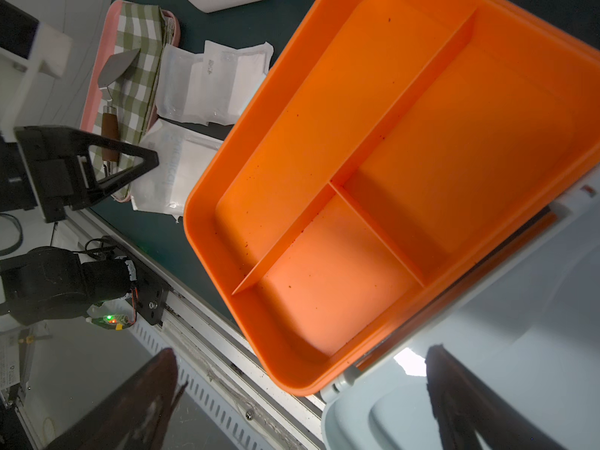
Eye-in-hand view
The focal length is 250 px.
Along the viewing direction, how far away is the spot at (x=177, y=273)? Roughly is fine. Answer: 40 cm
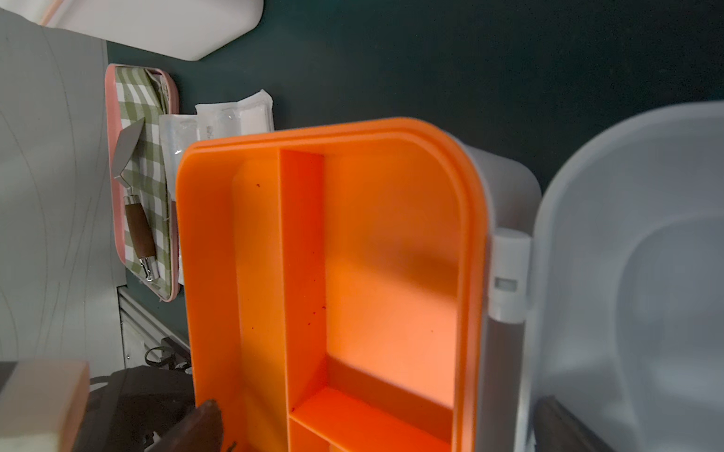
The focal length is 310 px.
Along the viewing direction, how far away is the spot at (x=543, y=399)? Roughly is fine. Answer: 9 cm
